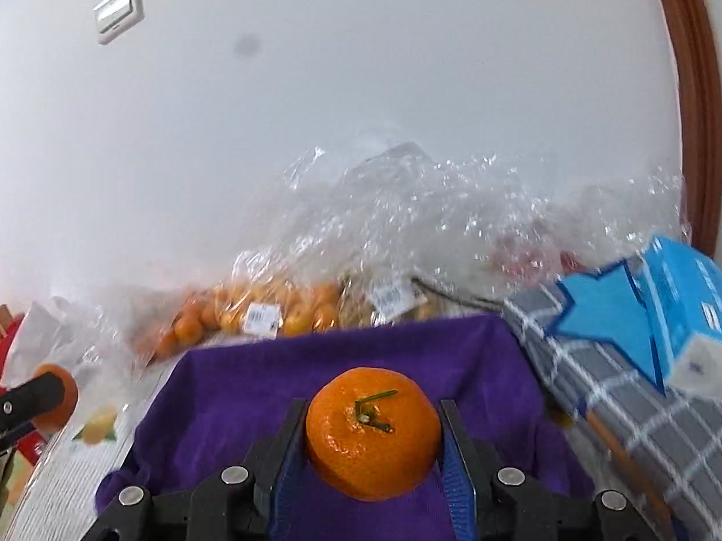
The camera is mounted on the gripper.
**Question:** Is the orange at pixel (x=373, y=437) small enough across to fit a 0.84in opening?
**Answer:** no

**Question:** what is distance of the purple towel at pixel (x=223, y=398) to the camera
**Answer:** The camera is separated from the purple towel at pixel (x=223, y=398) by 12.8in.

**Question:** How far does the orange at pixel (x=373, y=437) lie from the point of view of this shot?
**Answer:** The camera depth at the orange at pixel (x=373, y=437) is 3.7in.

